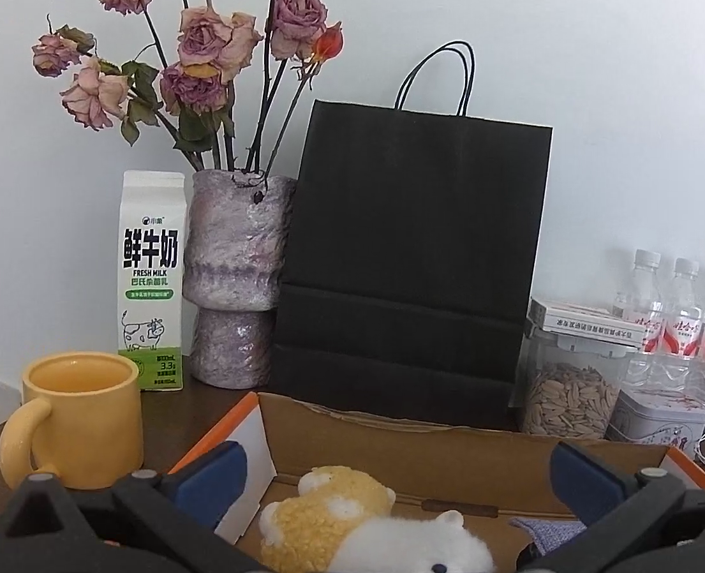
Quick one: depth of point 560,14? That's 51.5 cm.
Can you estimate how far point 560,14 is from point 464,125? 26.0 cm
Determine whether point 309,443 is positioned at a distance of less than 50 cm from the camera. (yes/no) yes
